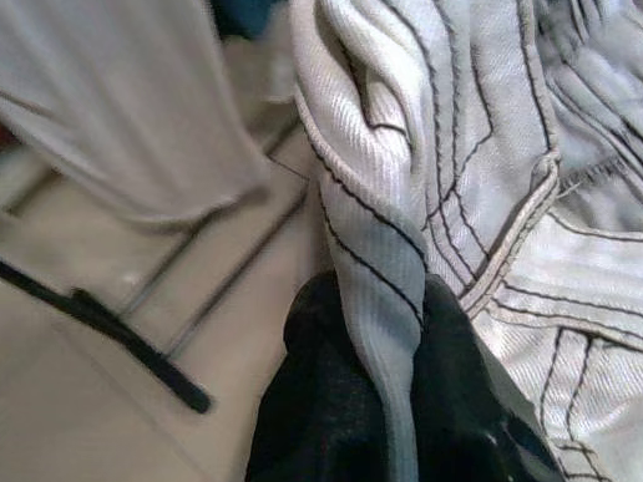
ok so the spot at pixel x=431, y=46 and the spot at pixel x=191, y=167, which one is further away from the camera in this shot
Options: the spot at pixel x=431, y=46 | the spot at pixel x=191, y=167
-> the spot at pixel x=191, y=167
Distance from camera to the spot at pixel x=142, y=470 minus distance to the spot at pixel x=390, y=361: what is it?
Options: 127 millimeters | 798 millimeters | 433 millimeters | 235 millimeters
-> 798 millimeters
what depth is the spot at pixel x=310, y=16 at
Options: 78 millimeters | 42 millimeters | 23 millimeters | 12 millimeters
-> 78 millimeters
Between the spot at pixel x=310, y=16 and the spot at pixel x=142, y=470, how far is it?
Options: 434 millimeters | 92 millimeters | 940 millimeters | 200 millimeters
-> 940 millimeters
Guess how far the spot at pixel x=359, y=287 is from the lens.
Options: 64 millimeters | 125 millimeters
-> 64 millimeters
The spot at pixel x=162, y=10 closer than 450 millimeters to the lens?
Options: Yes | No
-> No
How much distance lies between the spot at pixel x=431, y=46 and the spot at pixel x=191, y=167, point to point?
Options: 827 millimeters | 1259 millimeters
-> 827 millimeters
